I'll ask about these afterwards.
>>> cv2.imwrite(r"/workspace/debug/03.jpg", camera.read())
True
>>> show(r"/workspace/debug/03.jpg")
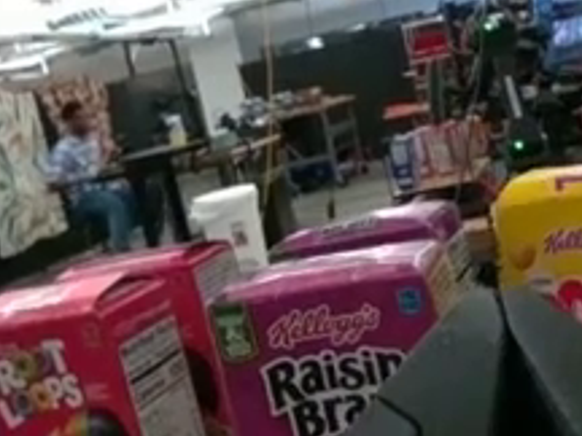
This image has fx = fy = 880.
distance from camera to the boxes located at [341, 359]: 27 cm
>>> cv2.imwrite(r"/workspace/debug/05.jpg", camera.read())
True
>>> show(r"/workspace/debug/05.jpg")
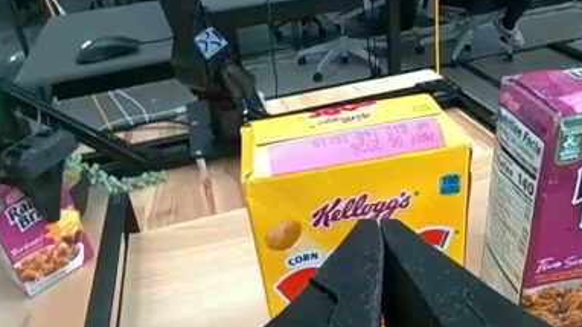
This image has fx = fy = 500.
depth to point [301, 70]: 339 cm
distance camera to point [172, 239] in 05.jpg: 34 cm
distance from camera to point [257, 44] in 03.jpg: 529 cm
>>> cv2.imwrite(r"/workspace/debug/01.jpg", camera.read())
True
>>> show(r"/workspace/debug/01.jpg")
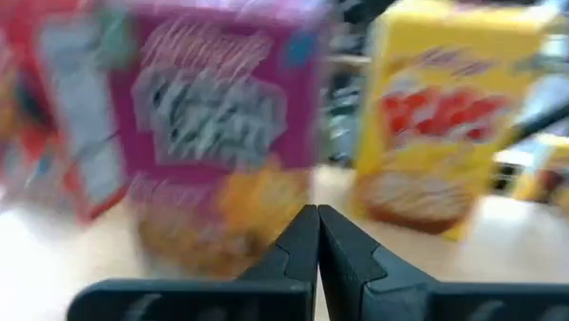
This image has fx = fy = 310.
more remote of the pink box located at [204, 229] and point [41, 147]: point [41, 147]
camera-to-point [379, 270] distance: 6 cm
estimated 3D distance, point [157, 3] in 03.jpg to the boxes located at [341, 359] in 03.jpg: 542 cm
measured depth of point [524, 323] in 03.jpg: 9 cm
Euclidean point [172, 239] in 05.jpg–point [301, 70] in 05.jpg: 314 cm
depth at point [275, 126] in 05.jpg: 17 cm
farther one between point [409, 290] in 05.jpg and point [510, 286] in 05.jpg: point [510, 286] in 05.jpg
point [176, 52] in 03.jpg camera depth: 530 cm
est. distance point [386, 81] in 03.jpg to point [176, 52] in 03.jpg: 126 cm
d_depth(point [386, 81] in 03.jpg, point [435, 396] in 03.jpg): 506 cm
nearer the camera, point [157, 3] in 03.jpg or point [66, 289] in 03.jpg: point [66, 289] in 03.jpg
